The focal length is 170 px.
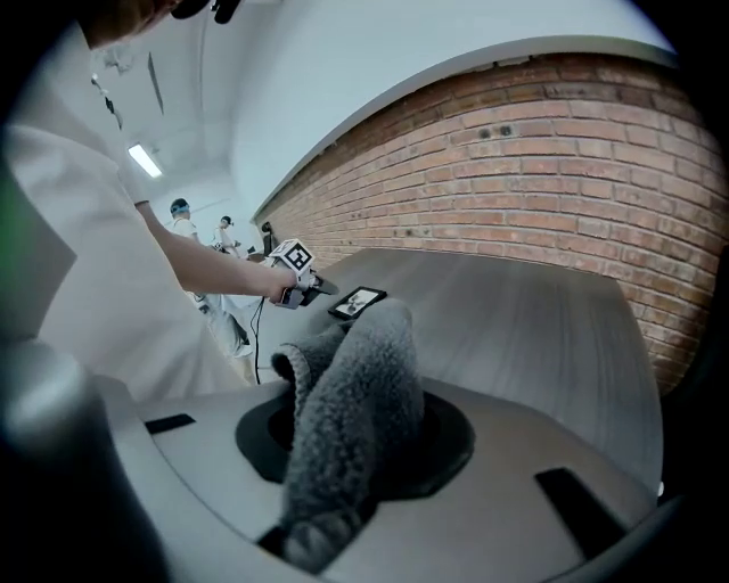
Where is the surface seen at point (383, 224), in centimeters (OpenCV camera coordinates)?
(11.2, -35.0, 93.3)

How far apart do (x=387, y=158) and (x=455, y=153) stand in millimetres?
326

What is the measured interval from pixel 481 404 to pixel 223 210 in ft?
15.357

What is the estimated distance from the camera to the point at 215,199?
2.832 metres

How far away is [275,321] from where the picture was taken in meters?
0.566

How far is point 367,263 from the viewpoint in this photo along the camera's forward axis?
84.3cm

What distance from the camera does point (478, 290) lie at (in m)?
0.436

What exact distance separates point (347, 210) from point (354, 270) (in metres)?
0.523

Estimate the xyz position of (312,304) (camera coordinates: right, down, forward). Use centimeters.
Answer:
(-18.2, 6.2, 60.7)

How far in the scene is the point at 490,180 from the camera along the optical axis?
0.464 metres

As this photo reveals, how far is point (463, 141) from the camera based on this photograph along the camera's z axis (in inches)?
17.96

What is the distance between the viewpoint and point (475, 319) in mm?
353

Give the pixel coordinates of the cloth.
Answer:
(365,377)

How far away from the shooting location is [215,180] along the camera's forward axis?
271.5cm

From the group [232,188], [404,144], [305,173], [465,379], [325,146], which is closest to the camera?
[465,379]

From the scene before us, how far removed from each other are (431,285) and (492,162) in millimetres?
483

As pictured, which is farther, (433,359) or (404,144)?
(404,144)

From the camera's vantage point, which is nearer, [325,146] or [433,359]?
[433,359]
